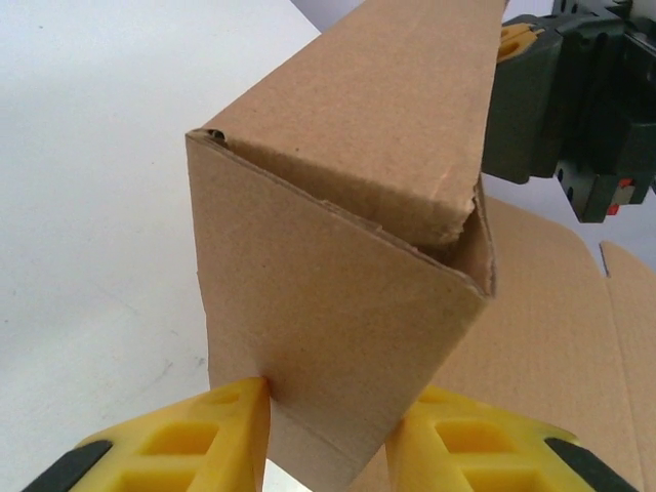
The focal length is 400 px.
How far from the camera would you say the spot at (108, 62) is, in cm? 38.3 cm from the camera.
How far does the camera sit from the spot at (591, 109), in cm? Around 14.3 cm.
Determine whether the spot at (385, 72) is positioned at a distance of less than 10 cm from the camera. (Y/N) Y
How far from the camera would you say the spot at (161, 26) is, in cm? It's roughly 45.0 cm from the lens.
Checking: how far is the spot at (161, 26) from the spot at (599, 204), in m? Approximately 0.477 m.
